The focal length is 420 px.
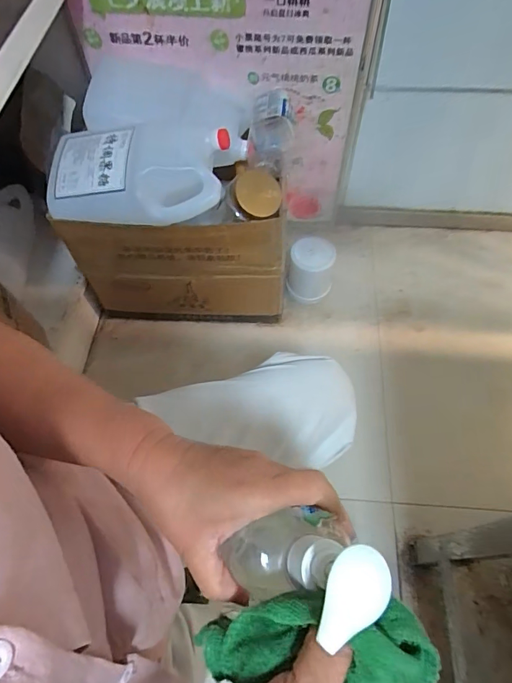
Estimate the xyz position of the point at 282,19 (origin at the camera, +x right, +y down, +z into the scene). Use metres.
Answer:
(0.054, -0.645, 0.851)

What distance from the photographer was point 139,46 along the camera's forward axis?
2.922 feet

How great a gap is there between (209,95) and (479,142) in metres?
0.749

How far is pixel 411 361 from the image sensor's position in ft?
3.495

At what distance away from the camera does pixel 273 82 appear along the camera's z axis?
933 mm

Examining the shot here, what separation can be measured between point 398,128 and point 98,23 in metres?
0.748

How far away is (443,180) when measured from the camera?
4.197 ft

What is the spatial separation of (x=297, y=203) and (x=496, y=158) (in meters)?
0.579

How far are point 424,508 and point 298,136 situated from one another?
892mm

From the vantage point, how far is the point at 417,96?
40.67 inches

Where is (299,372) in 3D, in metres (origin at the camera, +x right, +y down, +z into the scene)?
(0.054, 0.040, 0.537)

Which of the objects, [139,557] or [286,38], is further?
[286,38]

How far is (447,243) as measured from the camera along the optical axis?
4.090 ft

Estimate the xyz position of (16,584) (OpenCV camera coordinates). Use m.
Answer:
(-0.103, 0.104, 0.183)

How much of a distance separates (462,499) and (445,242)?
733 millimetres

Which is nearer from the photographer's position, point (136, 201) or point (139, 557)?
point (139, 557)

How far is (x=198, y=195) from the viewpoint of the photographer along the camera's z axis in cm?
76.0

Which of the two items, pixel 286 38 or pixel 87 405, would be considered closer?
pixel 87 405

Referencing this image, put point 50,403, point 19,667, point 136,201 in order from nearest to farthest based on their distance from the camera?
point 19,667
point 50,403
point 136,201

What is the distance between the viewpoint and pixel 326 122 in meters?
1.000

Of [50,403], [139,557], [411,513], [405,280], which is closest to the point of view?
[50,403]

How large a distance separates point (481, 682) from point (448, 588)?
11.4 centimetres

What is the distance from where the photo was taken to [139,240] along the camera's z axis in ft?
2.732
